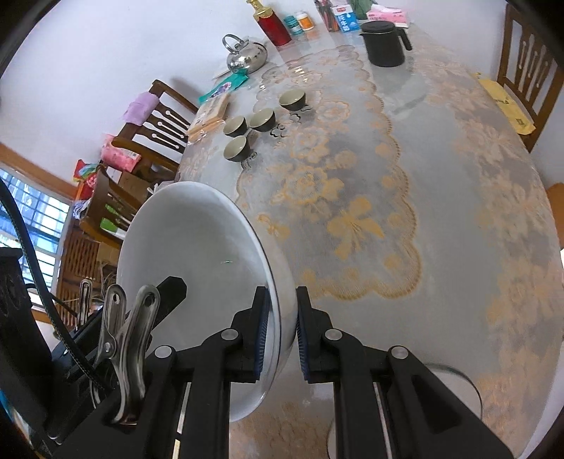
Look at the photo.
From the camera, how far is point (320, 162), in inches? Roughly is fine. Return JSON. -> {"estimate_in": 13}
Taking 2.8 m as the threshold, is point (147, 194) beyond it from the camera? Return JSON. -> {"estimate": false}
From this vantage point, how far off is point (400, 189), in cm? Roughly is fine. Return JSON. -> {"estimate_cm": 26}
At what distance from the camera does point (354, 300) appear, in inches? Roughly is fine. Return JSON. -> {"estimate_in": 10}
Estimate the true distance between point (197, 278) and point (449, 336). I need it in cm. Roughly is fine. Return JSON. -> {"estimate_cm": 27}
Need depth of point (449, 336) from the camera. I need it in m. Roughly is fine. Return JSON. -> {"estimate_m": 0.18}
